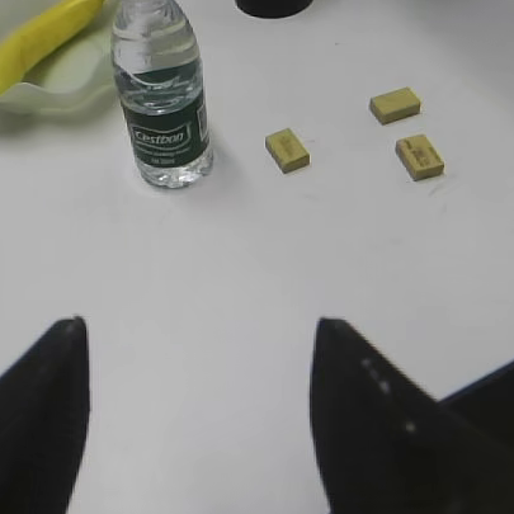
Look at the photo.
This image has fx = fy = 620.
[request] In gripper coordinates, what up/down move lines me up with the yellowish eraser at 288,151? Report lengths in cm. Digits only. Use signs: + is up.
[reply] -5.9
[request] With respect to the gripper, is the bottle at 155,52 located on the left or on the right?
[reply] left
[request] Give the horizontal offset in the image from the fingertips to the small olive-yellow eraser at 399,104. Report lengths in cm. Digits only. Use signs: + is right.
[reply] 16.0
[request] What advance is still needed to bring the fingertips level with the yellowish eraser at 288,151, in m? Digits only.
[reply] 0.344
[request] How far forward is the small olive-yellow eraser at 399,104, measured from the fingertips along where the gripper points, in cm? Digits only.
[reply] 37.4
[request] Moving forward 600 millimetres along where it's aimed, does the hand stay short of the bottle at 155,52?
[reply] Nope.
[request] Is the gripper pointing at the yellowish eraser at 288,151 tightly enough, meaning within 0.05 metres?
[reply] Nope.
